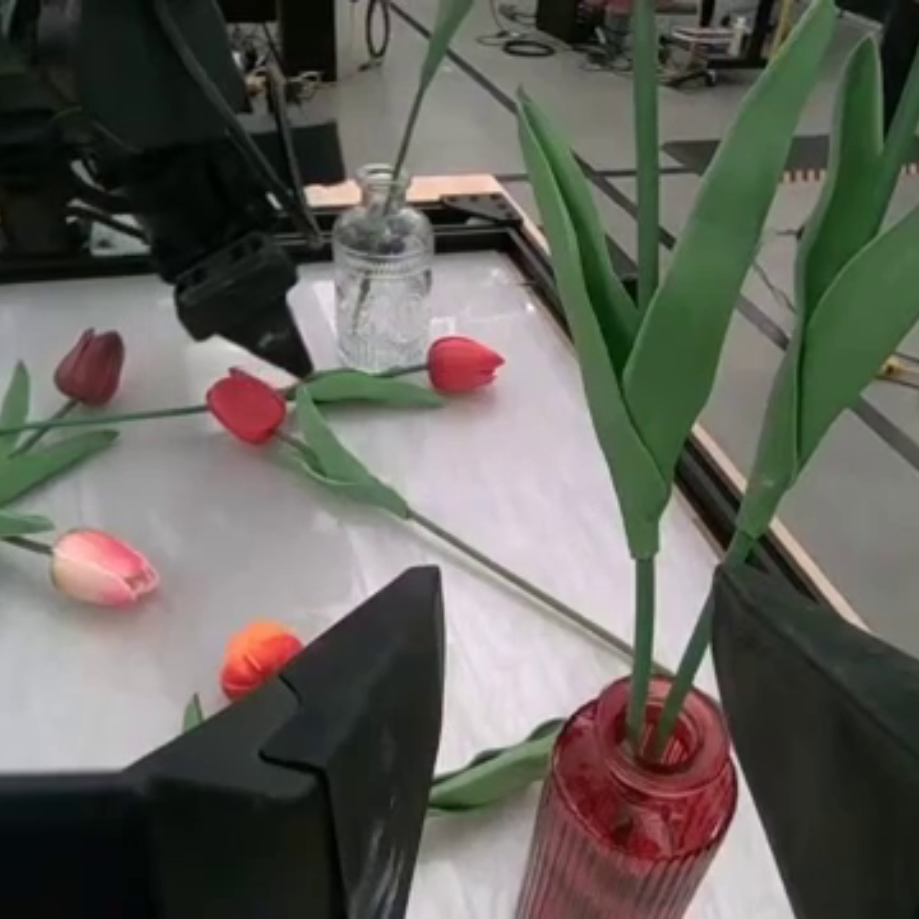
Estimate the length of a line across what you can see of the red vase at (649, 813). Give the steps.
Real span ≈ 4.8 cm
Edge pixels: (545, 790), (729, 831)
Span in pixels = √((729 - 545)² + (831 - 790)²) = 189 px
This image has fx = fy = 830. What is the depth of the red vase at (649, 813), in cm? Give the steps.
Depth = focal length × real span / span in pixels = 830 × 4.8 / 189 = 21.1 cm
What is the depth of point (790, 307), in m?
2.426
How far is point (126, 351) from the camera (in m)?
0.558
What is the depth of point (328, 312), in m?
0.621
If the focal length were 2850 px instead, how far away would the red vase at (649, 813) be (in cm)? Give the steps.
Depth = focal length × real span / span in pixels = 2850 × 4.8 / 189 = 72.4 cm
